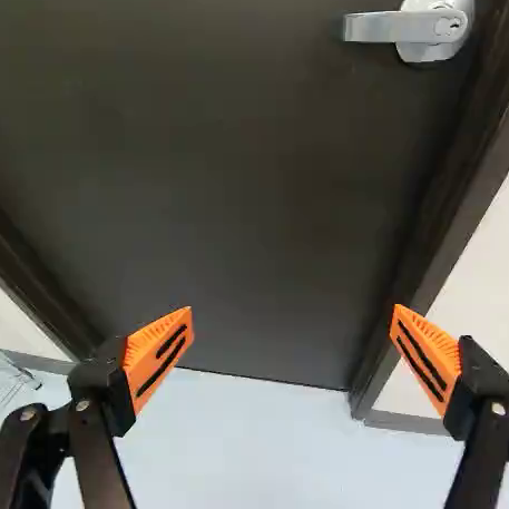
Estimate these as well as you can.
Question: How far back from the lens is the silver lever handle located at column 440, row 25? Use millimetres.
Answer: 262

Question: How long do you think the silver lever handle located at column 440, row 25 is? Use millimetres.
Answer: 123

